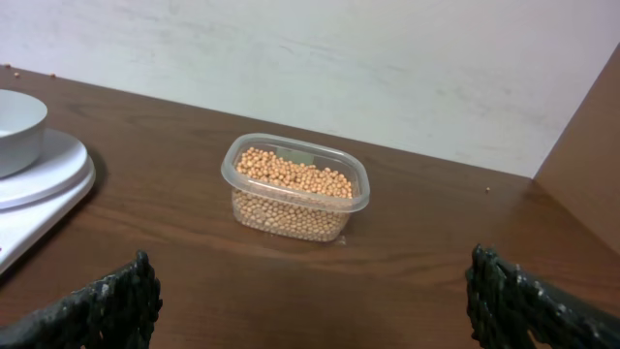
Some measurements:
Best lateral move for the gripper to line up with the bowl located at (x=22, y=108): left.
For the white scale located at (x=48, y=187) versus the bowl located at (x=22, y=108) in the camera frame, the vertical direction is down.
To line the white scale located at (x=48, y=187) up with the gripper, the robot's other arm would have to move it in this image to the right.
